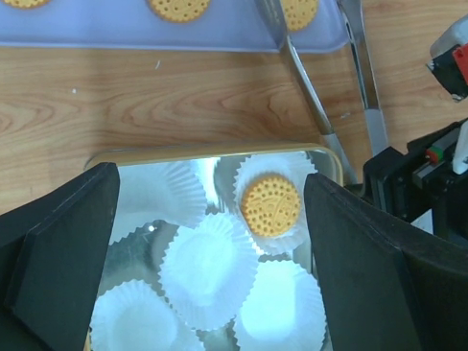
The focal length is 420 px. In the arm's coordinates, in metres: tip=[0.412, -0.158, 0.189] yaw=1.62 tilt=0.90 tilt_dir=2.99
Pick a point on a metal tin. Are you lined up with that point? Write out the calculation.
Metal tin: at (200, 152)
Going straight down, the gripper lands at: (163, 152)
Error right in the image ≈ 0.024 m
Error up in the image ≈ 0.000 m
Image right, in the arm's axes = (cos(yaw), sin(yaw)) = (cos(1.62), sin(1.62)) = (-0.049, 0.999)
Image up, in the arm's axes = (-sin(yaw), cos(yaw)) = (-0.999, -0.049)
Move = error right × image right + error up × image up = 0.024 × (-0.049, 0.999) + 0.000 × (-0.999, -0.049) = (-0.001, 0.024) m
New position = tip + move = (0.412, -0.158) + (-0.001, 0.024) = (0.411, -0.134) m
Distance to move = √((-0.001)² + 0.024²) = 0.024 m
Lined up (within 0.02 m)? 0.024 ≥ 0.02, so no
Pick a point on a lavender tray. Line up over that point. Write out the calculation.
Lavender tray: at (85, 15)
Going straight down, the gripper lands at: (163, 152)
Error right in the image ≈ -0.053 m
Error up in the image ≈ 0.095 m
Image right, in the arm's axes = (cos(yaw), sin(yaw)) = (cos(1.62), sin(1.62)) = (-0.049, 0.999)
Image up, in the arm's axes = (-sin(yaw), cos(yaw)) = (-0.999, -0.049)
Move = error right × image right + error up × image up = -0.053 × (-0.049, 0.999) + 0.095 × (-0.999, -0.049) = (-0.092, -0.058) m
New position = tip + move = (0.412, -0.158) + (-0.092, -0.058) = (0.320, -0.216) m
Distance to move = √((-0.092)² + (-0.058)²) = 0.109 m
Lined up to begin with (within 0.02 m)? 0.109 ≥ 0.02, so no
